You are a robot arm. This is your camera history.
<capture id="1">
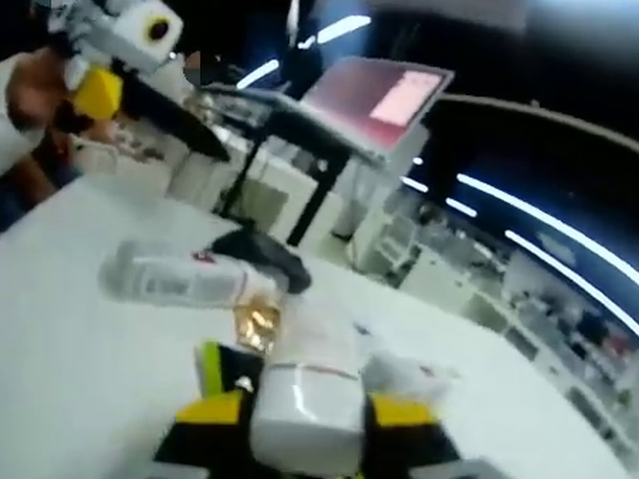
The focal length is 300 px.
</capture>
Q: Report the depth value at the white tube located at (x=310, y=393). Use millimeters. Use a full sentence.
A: The white tube located at (x=310, y=393) has a depth from the camera of 92 millimeters.
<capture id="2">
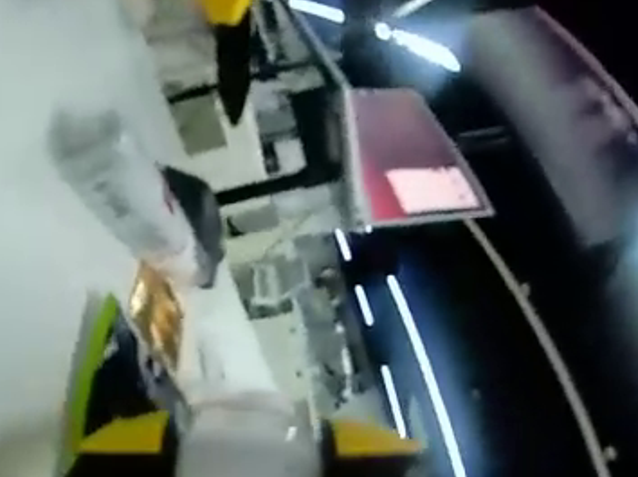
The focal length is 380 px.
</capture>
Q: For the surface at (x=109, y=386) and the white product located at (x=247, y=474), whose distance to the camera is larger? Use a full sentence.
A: Seen from the camera, of the surface at (x=109, y=386) and the white product located at (x=247, y=474) the further one is the surface at (x=109, y=386).
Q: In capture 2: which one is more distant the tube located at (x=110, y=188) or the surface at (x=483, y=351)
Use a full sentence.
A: Between the tube located at (x=110, y=188) and the surface at (x=483, y=351), the greater distance from the camera belongs to the surface at (x=483, y=351).
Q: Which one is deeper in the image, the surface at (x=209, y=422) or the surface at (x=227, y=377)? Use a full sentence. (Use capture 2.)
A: Of the surface at (x=227, y=377) and the surface at (x=209, y=422), the one sitting further away is the surface at (x=227, y=377).
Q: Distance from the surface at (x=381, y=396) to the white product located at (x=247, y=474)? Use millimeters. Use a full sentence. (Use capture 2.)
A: The distance separating the white product located at (x=247, y=474) and the surface at (x=381, y=396) is roughly 5518 millimeters.
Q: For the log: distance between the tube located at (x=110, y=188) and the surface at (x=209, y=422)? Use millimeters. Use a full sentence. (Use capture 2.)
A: The surface at (x=209, y=422) lies at a distance from the tube located at (x=110, y=188) of about 100 millimeters.
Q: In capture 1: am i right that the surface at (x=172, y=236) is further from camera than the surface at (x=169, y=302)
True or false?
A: true
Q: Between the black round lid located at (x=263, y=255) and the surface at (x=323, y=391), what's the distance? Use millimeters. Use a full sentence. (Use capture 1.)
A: In the real scene, the black round lid located at (x=263, y=255) and the surface at (x=323, y=391) are separated by 174 millimeters, point to point.
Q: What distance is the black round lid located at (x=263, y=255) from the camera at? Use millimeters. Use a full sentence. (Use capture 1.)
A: Along the camera's viewing axis, the black round lid located at (x=263, y=255) is 255 millimeters out.
